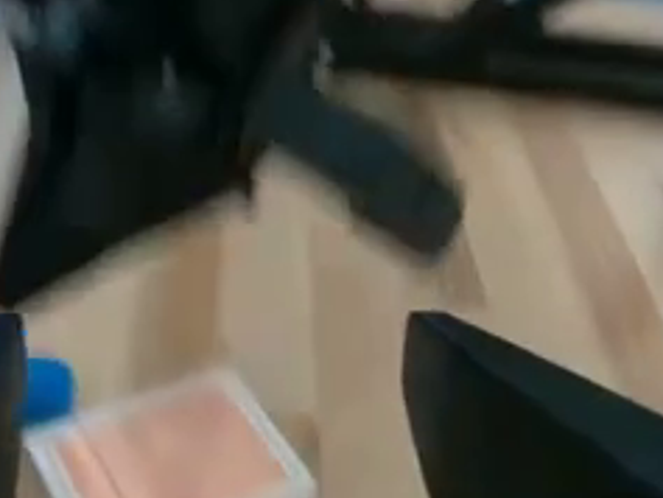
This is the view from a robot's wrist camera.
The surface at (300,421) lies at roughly 39.2 centimetres from the camera.
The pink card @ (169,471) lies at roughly 35.1 centimetres from the camera.
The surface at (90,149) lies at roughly 22.6 centimetres from the camera.
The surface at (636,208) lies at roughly 57.1 centimetres from the camera.
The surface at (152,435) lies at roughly 36.4 centimetres from the camera.
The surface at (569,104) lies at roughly 65.3 centimetres from the camera.
